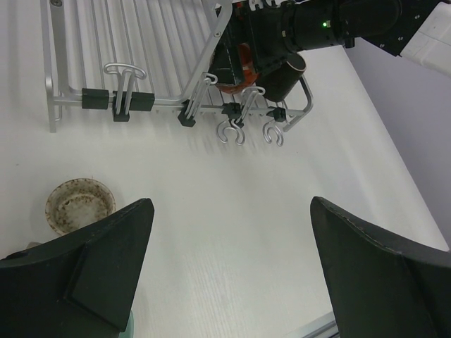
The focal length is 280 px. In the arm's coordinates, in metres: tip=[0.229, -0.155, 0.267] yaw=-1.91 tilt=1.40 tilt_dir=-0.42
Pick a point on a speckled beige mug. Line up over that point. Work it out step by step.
Speckled beige mug: at (80, 202)
Spot straight below the gripper: (146, 272)
Offset right in the image: about -0.096 m
Offset up in the image: about 0.076 m
Image right, in the arm's axes = (cos(yaw), sin(yaw)) = (cos(-1.91), sin(-1.91)) = (-0.333, -0.943)
Image up, in the arm's axes = (-sin(yaw), cos(yaw)) = (0.943, -0.333)
Move = offset right * image right + offset up * image up = -0.096 * (-0.333, -0.943) + 0.076 * (0.943, -0.333) = (0.104, 0.065) m
Target = tip + move = (0.229, -0.155) + (0.104, 0.065) = (0.333, -0.090) m
Length of the move = sqrt(0.104^2 + 0.065^2) = 0.123 m
Lined up before the move (within 0.02 m)? 0.123 >= 0.02, so no
